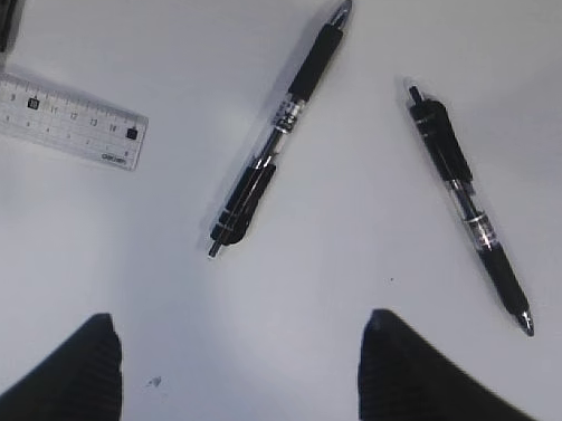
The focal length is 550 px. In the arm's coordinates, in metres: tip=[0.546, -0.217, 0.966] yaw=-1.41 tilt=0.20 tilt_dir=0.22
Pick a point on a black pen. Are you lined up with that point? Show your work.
Black pen: pixel (236, 216)
Going straight down, the gripper lands at: (234, 190)
Gap right in the picture ≈ 0.002 m
Gap up in the picture ≈ -0.012 m
Picture right, in the arm's axes = (cos(yaw), sin(yaw)) = (cos(-1.41), sin(-1.41)) = (0.160, -0.987)
Picture up, in the arm's axes = (-sin(yaw), cos(yaw)) = (0.987, 0.160)
Move = gap right × picture right + gap up × picture up = 0.002 × (0.160, -0.987) + (-0.012) × (0.987, 0.160) = (-0.012, -0.004) m
New position = tip + move = (0.546, -0.217) + (-0.012, -0.004) = (0.534, -0.221) m
Distance to move = √((-0.012)² + (-0.004)²) = 0.013 m
Lined up (within 0.02 m)? 0.013 < 0.02, so yes
